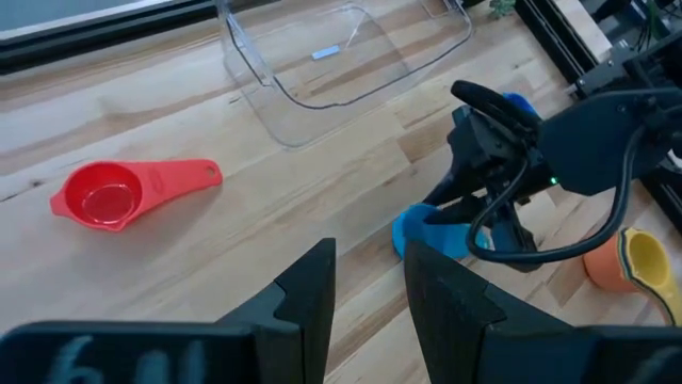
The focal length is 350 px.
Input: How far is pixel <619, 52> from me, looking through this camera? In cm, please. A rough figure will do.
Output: 63 centimetres.
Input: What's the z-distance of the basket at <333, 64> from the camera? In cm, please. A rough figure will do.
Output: 45 centimetres.
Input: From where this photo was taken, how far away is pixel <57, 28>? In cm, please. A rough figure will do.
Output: 35 centimetres.
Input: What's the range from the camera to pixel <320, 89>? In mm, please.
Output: 432 millimetres.
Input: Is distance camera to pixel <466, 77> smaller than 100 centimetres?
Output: Yes.
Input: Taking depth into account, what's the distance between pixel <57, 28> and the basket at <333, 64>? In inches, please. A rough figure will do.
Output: 12 inches.
